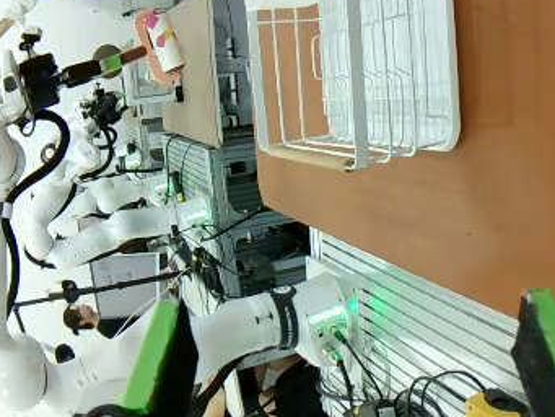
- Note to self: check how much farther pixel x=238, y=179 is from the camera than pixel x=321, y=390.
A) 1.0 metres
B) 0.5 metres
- A) 1.0 metres
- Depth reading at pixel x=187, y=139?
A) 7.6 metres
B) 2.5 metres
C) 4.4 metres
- B) 2.5 metres
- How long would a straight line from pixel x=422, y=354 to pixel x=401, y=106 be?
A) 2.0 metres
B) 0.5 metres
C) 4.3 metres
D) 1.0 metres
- B) 0.5 metres
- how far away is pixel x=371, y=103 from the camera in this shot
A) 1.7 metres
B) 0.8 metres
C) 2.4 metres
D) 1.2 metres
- B) 0.8 metres
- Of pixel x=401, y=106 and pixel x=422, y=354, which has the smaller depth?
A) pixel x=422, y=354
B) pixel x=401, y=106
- B) pixel x=401, y=106
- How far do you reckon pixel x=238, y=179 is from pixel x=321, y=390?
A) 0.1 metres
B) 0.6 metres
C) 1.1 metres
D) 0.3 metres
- C) 1.1 metres
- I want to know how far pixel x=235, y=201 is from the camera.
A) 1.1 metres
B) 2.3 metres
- B) 2.3 metres
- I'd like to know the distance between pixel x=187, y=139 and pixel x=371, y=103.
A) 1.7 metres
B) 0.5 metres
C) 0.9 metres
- A) 1.7 metres
